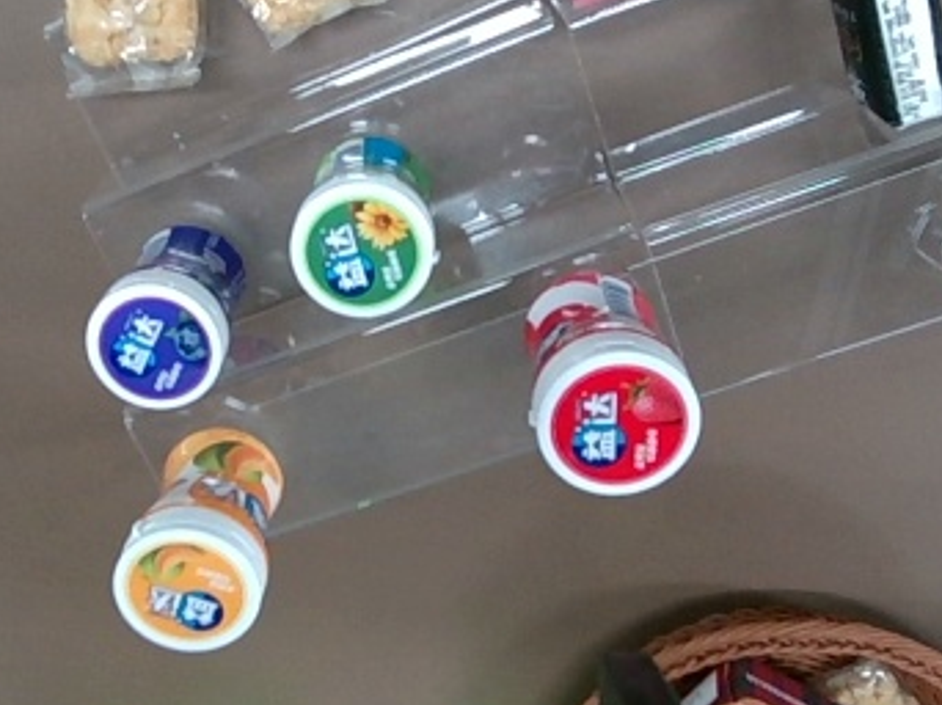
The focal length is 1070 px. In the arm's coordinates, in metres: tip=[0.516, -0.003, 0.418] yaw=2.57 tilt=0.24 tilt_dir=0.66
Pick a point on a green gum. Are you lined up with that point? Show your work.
Green gum: at (364, 240)
Going straight down, the gripper lands at: (395, 200)
Error right in the picture ≈ -0.011 m
Error up in the picture ≈ -0.016 m
Picture right, in the arm's axes = (cos(yaw), sin(yaw)) = (cos(2.57), sin(2.57)) = (-0.841, 0.541)
Picture up, in the arm's axes = (-sin(yaw), cos(yaw)) = (-0.541, -0.841)
Move = error right · picture right + error up · picture up = -0.011 · (-0.841, 0.541) + (-0.016) · (-0.541, -0.841) = (0.018, 0.008) m
Target = tip + move = (0.516, -0.003) + (0.018, 0.008) = (0.534, 0.005) m
Length of the move = √(0.018² + 0.008²) = 0.01970 m
Lined up (within 0.02 m)? 0.01970 < 0.02, so yes
